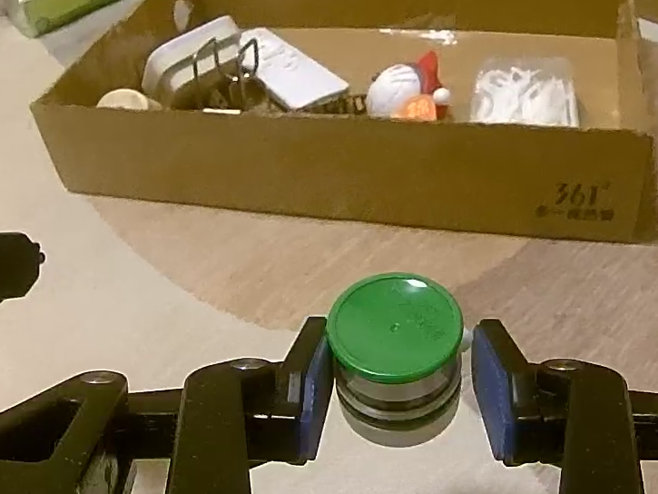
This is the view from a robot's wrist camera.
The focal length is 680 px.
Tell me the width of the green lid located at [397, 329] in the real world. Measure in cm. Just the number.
2.7
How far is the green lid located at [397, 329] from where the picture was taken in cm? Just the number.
13.2
